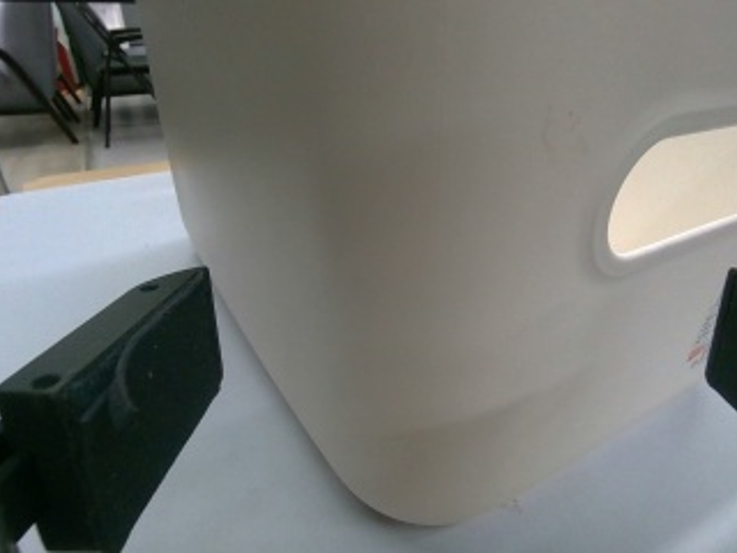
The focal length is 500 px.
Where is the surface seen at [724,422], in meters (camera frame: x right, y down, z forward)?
(0.141, 0.058, 0.186)

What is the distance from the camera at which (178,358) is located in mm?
83

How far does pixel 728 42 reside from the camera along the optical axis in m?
0.101

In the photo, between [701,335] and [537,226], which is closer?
[537,226]

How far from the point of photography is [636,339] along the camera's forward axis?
15.1 cm

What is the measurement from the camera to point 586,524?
15.8 cm

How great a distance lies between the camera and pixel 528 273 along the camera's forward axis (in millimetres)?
106

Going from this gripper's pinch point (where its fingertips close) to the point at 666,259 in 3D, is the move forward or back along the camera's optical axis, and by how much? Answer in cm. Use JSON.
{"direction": "forward", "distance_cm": 2.4}

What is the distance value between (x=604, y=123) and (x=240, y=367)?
0.188m

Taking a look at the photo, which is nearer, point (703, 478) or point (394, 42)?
point (394, 42)

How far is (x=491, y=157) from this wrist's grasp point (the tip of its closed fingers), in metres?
0.033

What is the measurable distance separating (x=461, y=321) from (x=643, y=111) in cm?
5.8

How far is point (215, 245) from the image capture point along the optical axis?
22.7 centimetres

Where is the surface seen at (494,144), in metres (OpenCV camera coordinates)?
(0.022, -0.023, 0.086)

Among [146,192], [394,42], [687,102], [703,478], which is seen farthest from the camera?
[146,192]

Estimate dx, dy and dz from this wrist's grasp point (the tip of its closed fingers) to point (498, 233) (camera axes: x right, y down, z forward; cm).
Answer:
(0.6, -1.0, -1.4)

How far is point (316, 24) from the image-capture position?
0.083m

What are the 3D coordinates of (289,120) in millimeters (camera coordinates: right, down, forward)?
(-16, -31, 101)

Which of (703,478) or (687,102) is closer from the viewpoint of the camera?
(687,102)

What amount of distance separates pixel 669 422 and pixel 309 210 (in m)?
0.171

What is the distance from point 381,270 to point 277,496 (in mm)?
112

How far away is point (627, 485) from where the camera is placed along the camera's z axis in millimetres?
168

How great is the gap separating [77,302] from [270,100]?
9.17 inches

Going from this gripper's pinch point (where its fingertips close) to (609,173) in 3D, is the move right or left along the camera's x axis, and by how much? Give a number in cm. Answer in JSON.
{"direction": "right", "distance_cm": 3.2}

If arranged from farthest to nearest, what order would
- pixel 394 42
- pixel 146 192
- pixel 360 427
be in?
pixel 146 192 → pixel 360 427 → pixel 394 42

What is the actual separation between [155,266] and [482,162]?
0.273 meters

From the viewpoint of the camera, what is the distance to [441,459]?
133 millimetres
